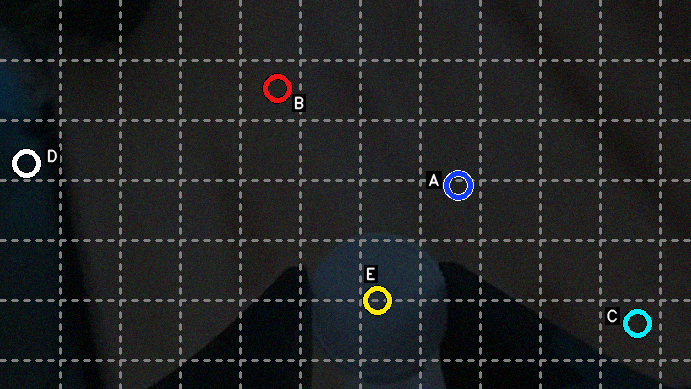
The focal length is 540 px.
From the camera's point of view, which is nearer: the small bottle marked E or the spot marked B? The small bottle marked E
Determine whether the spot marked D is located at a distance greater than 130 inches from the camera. No
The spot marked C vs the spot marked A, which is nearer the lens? The spot marked C
